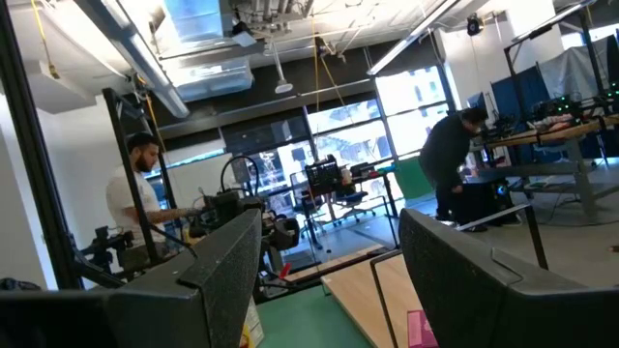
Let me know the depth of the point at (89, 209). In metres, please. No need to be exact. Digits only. 3.62
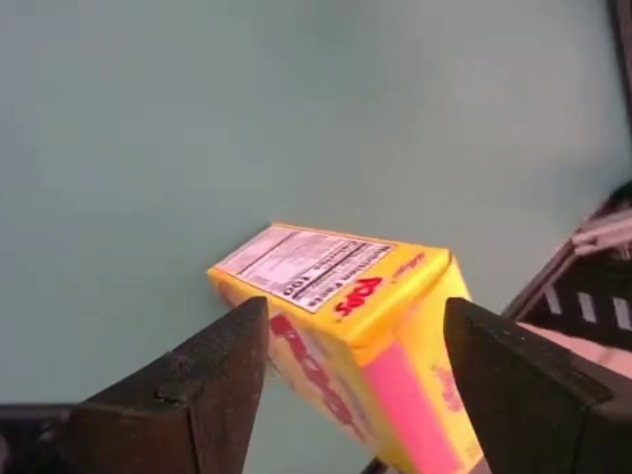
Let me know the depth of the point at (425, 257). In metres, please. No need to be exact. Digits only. 0.13
